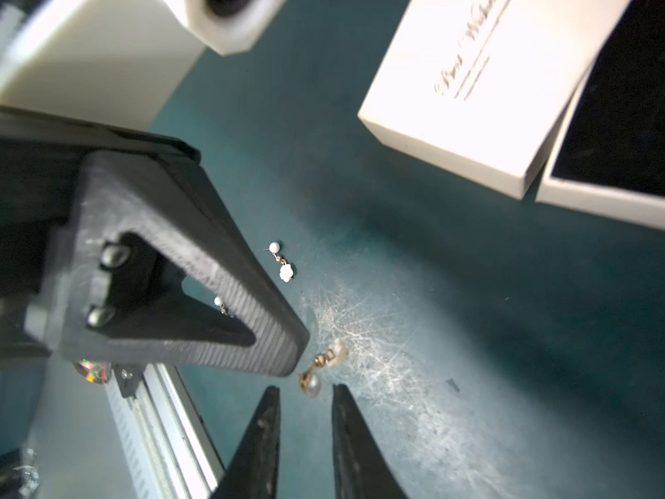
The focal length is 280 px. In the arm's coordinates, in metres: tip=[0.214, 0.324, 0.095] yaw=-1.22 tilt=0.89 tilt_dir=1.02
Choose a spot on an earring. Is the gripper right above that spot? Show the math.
Earring: at (285, 272)
Going straight down, the gripper lands at: (387, 363)
Gap right in the image: about -0.073 m
Gap up in the image: about 0.051 m
Image right, in the arm's axes = (cos(yaw), sin(yaw)) = (cos(-1.22), sin(-1.22)) = (0.344, -0.939)
Image up, in the arm's axes = (-sin(yaw), cos(yaw)) = (0.939, 0.344)
Move = gap right * image right + gap up * image up = -0.073 * (0.344, -0.939) + 0.051 * (0.939, 0.344) = (0.023, 0.086) m
Target = tip + move = (0.214, 0.324) + (0.023, 0.086) = (0.237, 0.410) m
Distance to move = sqrt(0.023^2 + 0.086^2) = 0.089 m
Lined up (within 0.02 m)? 0.089 >= 0.02, so no
